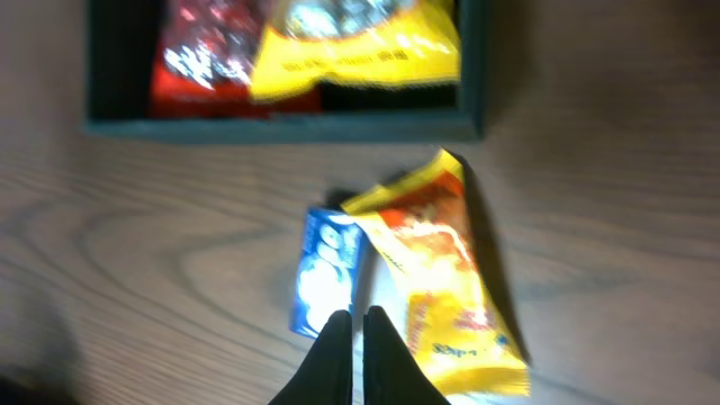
Depth-wise, of point column 489, row 71 and point column 200, row 221, the nearer is point column 489, row 71.
Depth-wise, of point column 120, row 252 and point column 315, row 84, the nearer is point column 315, row 84.
Depth-wise, of point column 331, row 331 and point column 710, row 280, the nearer is point column 331, row 331.
Point column 519, row 215 sits 19 cm from the camera.
